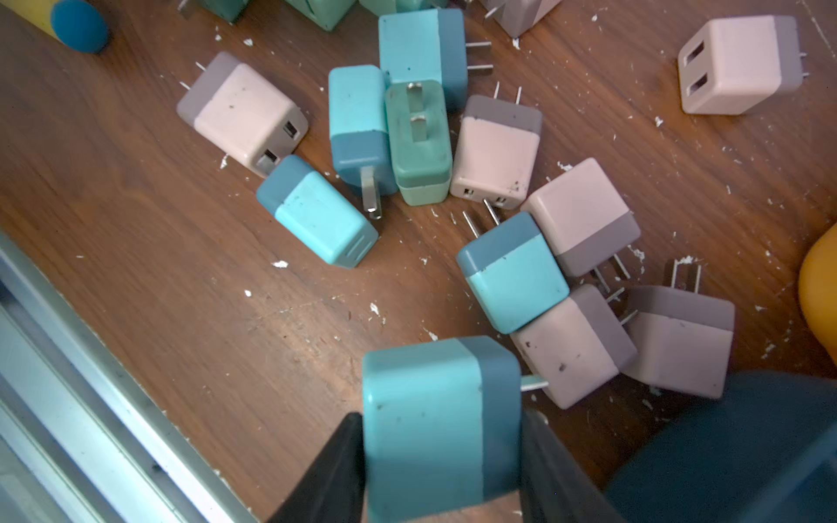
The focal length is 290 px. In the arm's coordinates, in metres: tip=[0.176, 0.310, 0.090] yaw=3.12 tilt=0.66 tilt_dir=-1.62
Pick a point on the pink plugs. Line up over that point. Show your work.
Pink plugs: at (576, 349)
Spot straight below the gripper: (434, 430)
Error right in the picture ≈ 0.074 m
Error up in the picture ≈ 0.022 m
Picture right, in the arm's axes = (cos(yaw), sin(yaw)) = (cos(3.12), sin(3.12)) = (-1.000, 0.022)
Picture up, in the arm's axes = (-sin(yaw), cos(yaw)) = (-0.022, -1.000)
Move = error right × picture right + error up × picture up = 0.074 × (-1.000, 0.022) + 0.022 × (-0.022, -1.000) = (-0.074, -0.020) m
New position = tip + move = (0.176, 0.310) + (-0.074, -0.020) = (0.102, 0.290) m
Distance to move = √((-0.074)² + (-0.020)²) = 0.077 m
Lined up already (within 0.02 m)? 0.077 ≥ 0.02, so no
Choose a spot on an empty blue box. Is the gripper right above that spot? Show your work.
Empty blue box: at (746, 443)
Spot straight below the gripper: (434, 430)
Error right in the picture ≈ 0.125 m
Error up in the picture ≈ -0.010 m
Picture right, in the arm's axes = (cos(yaw), sin(yaw)) = (cos(3.12), sin(3.12)) = (-1.000, 0.022)
Picture up, in the arm's axes = (-sin(yaw), cos(yaw)) = (-0.022, -1.000)
Move = error right × picture right + error up × picture up = 0.125 × (-1.000, 0.022) + (-0.010) × (-0.022, -1.000) = (-0.125, 0.013) m
New position = tip + move = (0.176, 0.310) + (-0.125, 0.013) = (0.051, 0.323) m
Distance to move = √((-0.125)² + 0.013²) = 0.126 m
Lined up (within 0.02 m)? 0.126 ≥ 0.02, so no
